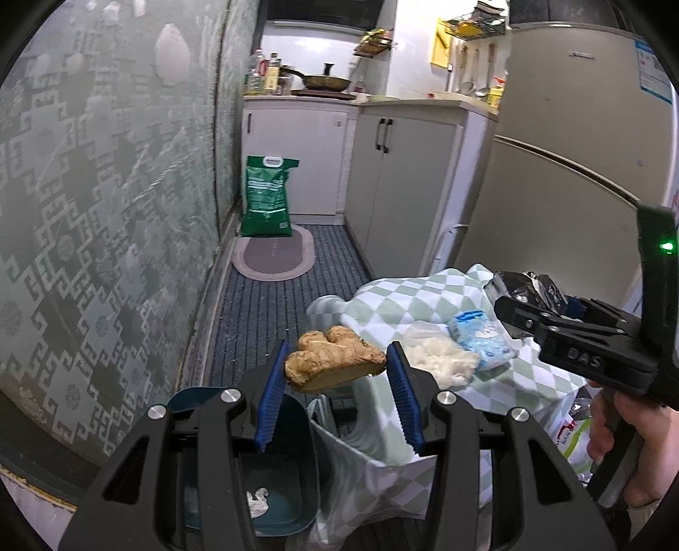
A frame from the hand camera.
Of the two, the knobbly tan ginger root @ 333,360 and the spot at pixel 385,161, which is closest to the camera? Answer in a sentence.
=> Checking the knobbly tan ginger root @ 333,360 against the spot at pixel 385,161, the one with less depth is the knobbly tan ginger root @ 333,360.
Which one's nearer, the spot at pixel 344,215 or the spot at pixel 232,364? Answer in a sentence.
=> Of the two, the spot at pixel 344,215 and the spot at pixel 232,364, the one nearest the camera is the spot at pixel 232,364.
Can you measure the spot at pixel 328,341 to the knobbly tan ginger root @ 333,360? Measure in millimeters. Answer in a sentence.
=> The spot at pixel 328,341 and the knobbly tan ginger root @ 333,360 sit about 16 mm from each other.
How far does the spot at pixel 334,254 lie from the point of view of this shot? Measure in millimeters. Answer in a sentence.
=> In this image, the depth of the spot at pixel 334,254 is roughly 1250 mm.
